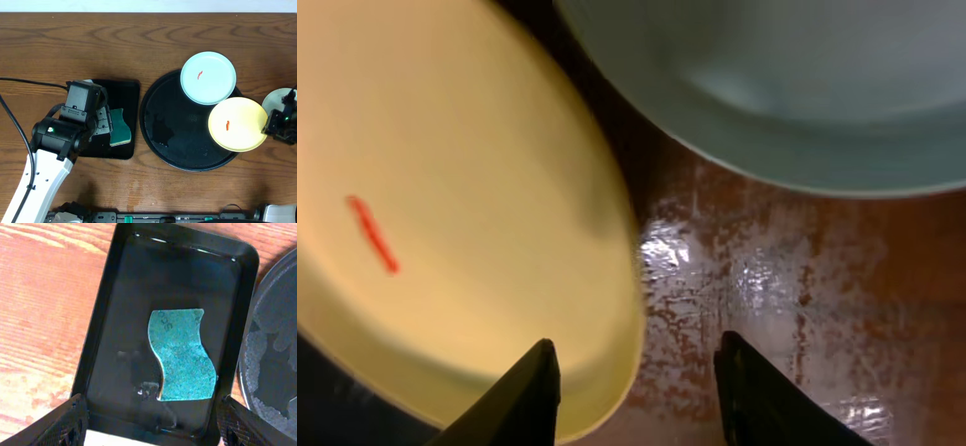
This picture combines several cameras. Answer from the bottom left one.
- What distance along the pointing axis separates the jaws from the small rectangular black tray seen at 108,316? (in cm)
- Ignoring sideways offset, the small rectangular black tray seen at 108,316 is ahead of the fingertips along the gripper's pointing direction by 19.2 centimeters.
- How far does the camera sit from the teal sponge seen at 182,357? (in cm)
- From where the picture was taken, the teal sponge seen at 182,357 is about 26.6 centimeters away.
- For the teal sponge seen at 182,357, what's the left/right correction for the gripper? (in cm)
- The TCP must translate sideways to align with the teal sponge seen at 182,357, by 3.9 centimeters right.
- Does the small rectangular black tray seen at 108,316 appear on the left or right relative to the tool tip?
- For alignment with the small rectangular black tray seen at 108,316, the direction of travel is left.
